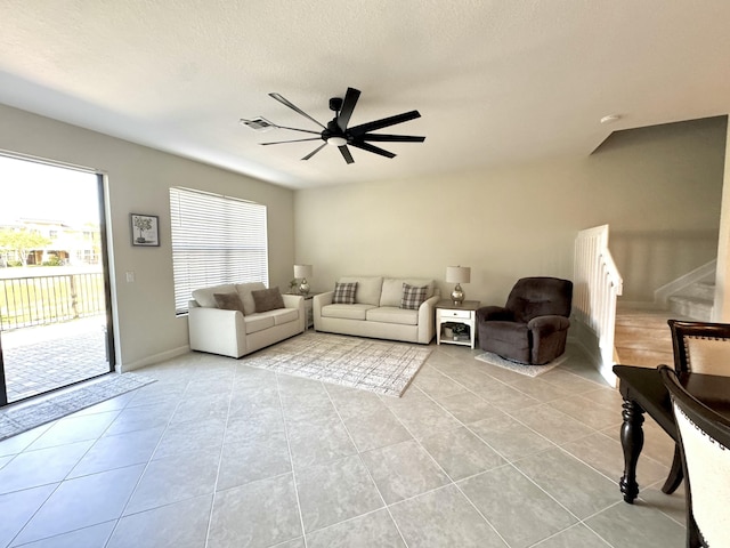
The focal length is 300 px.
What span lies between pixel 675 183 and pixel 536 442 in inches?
159

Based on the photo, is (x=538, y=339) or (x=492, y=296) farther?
(x=492, y=296)

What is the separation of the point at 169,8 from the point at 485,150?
3387mm

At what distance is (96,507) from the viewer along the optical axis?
5.22 ft

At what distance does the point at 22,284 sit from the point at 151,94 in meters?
3.67

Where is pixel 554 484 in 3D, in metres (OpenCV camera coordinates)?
(1.09, 1.20, 1.71)

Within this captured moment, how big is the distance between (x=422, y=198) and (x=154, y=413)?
4519mm

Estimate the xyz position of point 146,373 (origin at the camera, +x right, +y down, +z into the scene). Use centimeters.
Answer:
(-246, 112, 336)

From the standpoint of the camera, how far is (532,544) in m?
1.36

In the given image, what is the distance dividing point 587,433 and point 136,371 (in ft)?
14.6

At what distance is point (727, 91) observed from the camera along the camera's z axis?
7.82 feet

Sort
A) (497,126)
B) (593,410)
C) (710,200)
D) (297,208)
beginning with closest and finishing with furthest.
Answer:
(593,410) → (497,126) → (710,200) → (297,208)

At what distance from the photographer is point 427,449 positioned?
6.72 ft

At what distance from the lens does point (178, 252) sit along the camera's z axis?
13.4 ft

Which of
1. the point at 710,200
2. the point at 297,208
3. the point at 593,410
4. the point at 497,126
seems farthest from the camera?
the point at 297,208

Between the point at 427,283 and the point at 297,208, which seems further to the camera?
the point at 297,208

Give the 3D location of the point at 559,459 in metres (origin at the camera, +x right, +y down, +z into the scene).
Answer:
(1.25, 1.19, 1.92)

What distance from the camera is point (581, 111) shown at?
107 inches

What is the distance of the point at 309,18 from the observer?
161 cm

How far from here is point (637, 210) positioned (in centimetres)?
401

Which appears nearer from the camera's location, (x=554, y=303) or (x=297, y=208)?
(x=554, y=303)

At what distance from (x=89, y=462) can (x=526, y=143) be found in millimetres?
4905

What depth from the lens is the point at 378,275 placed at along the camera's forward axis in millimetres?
5570
